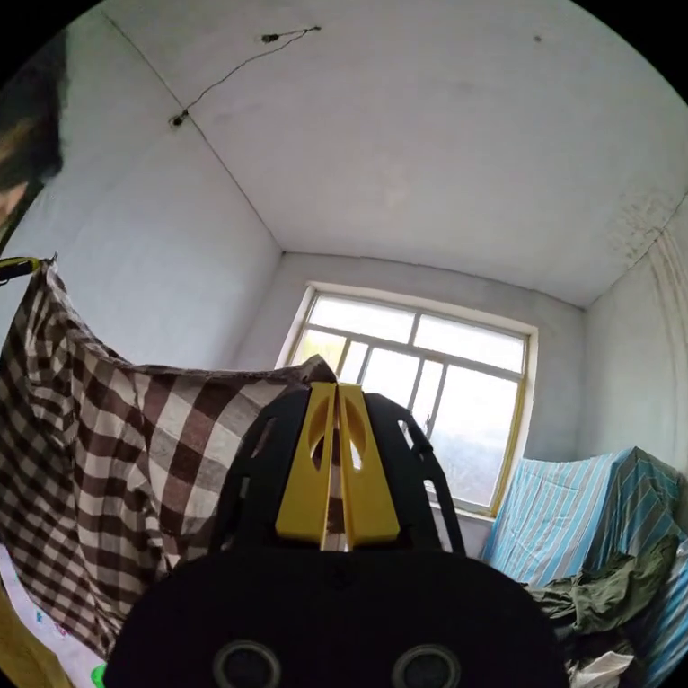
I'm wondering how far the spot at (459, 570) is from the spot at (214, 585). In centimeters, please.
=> Around 5.4 centimeters.
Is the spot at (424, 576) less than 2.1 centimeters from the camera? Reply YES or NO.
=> NO
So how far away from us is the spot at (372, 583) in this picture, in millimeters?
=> It's roughly 36 millimeters from the lens.
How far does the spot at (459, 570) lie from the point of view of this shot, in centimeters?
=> I'd estimate 3.7 centimeters.
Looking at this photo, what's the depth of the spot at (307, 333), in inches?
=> 116.3 inches or so.
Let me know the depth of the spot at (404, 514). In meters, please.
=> Maybe 0.057 meters.
